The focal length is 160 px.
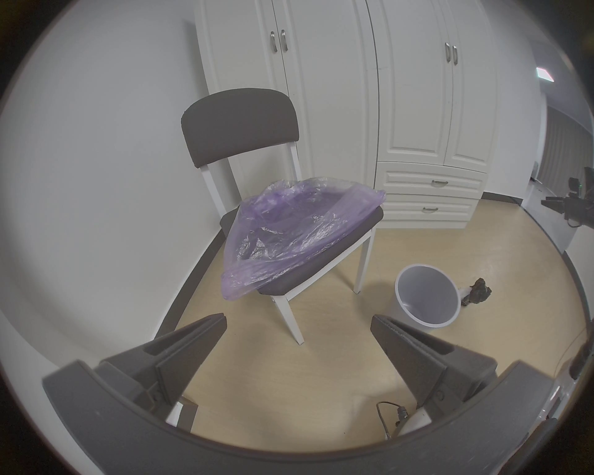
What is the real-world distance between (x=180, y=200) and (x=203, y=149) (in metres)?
0.507

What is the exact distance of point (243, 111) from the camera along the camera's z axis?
1.300 ft

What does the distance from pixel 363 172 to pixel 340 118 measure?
29.5cm

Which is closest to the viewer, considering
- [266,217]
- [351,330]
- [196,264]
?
[266,217]

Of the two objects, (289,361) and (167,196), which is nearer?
(289,361)

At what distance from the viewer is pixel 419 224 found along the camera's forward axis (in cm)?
90.4

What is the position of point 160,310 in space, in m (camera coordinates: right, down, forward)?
(-0.638, 0.338, 0.569)

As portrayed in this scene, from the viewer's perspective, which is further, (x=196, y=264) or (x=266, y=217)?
(x=196, y=264)

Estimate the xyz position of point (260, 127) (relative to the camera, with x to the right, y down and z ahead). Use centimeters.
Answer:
(-11.5, -35.6, 44.8)

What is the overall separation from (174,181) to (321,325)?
3.232ft

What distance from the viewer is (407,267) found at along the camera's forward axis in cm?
46.7

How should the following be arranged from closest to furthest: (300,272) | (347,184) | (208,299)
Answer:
(300,272)
(347,184)
(208,299)

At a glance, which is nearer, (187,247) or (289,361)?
(289,361)

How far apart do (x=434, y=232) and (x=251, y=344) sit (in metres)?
1.259

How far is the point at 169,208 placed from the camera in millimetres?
661

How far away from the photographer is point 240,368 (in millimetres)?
491

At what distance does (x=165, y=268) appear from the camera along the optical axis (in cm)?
63.1

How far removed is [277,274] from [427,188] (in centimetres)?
96.7

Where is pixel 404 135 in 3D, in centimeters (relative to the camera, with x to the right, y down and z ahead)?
(51.9, -49.1, 59.5)

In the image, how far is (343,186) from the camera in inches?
16.37

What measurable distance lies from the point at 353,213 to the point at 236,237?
0.244 metres

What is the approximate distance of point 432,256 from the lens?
29.09 inches

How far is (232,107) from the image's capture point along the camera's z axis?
1.228 ft
